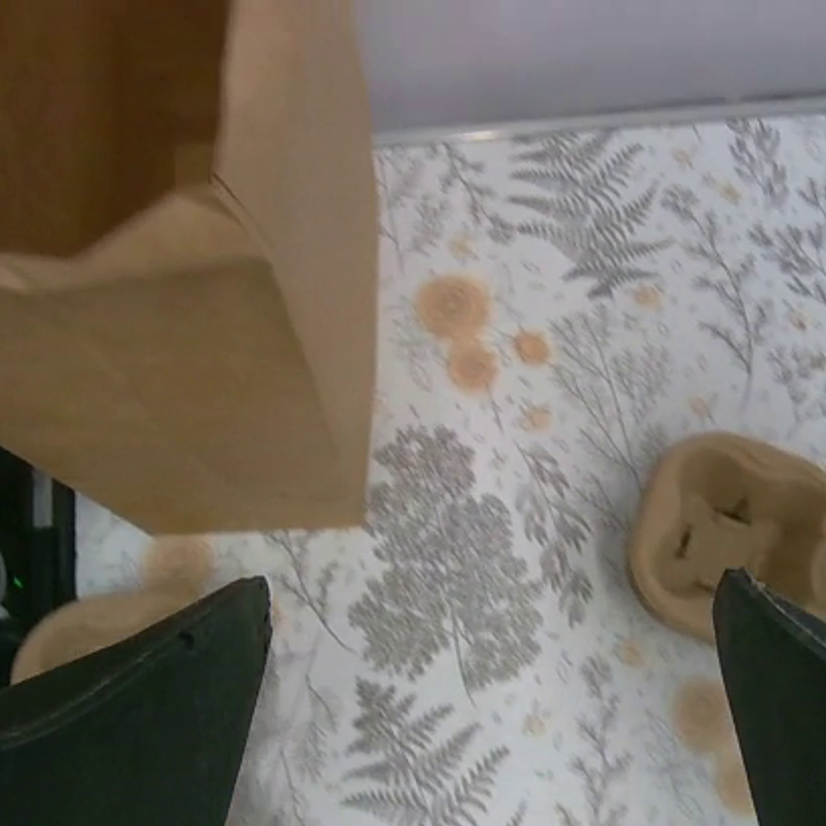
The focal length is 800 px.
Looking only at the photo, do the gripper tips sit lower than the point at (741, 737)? No.
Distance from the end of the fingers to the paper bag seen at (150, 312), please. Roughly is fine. 0.12 m away.
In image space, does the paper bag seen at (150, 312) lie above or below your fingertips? The paper bag seen at (150, 312) appears above the fingertips in the photo.
